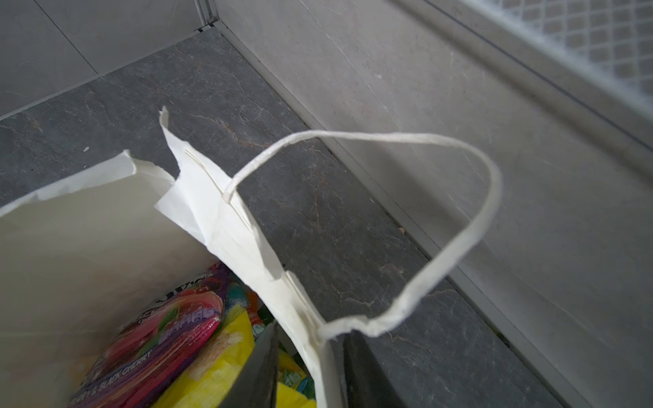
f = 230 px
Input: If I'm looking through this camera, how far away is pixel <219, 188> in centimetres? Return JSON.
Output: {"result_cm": 11.3}
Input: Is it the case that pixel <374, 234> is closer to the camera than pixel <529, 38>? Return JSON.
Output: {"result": false}
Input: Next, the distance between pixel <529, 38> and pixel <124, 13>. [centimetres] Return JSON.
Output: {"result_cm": 67.5}
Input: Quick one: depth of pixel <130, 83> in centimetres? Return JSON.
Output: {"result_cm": 44.6}
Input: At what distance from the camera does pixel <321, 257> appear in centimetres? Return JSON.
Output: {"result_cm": 33.1}
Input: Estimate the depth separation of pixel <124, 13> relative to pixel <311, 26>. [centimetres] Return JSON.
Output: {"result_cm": 15.1}
